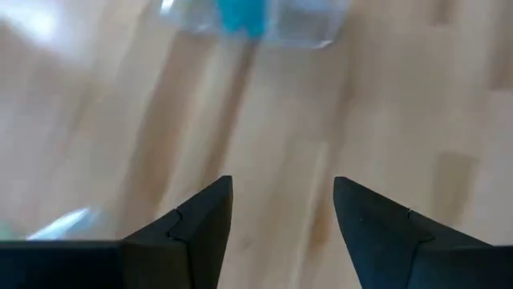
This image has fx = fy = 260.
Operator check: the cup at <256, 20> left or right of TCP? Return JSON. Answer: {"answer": "left"}
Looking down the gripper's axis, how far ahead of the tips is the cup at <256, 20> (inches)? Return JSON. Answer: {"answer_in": 6.7}
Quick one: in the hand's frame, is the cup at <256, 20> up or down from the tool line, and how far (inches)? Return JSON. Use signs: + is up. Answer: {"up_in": 3.3}
